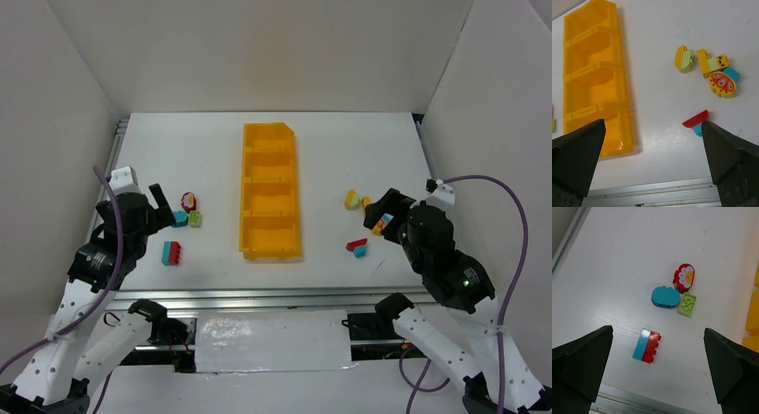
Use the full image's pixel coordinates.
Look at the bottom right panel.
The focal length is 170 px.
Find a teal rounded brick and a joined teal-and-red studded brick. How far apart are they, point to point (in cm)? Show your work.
Teal rounded brick: at (665, 296), depth ≈ 36.9 cm
Joined teal-and-red studded brick: at (646, 345), depth ≈ 34.4 cm
Gap in the image plane ≈ 10.8 cm
Depth gap = 36.9 - 34.4 = 2.5 cm
Distance = √(gap in the image plane² + depth gap²) = √(10.8² + 2.5²) = 11.1 cm
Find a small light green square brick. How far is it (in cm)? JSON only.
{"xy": [687, 302], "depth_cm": 38.1}
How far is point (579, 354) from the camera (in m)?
0.094
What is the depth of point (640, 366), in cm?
36.5
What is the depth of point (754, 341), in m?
0.344
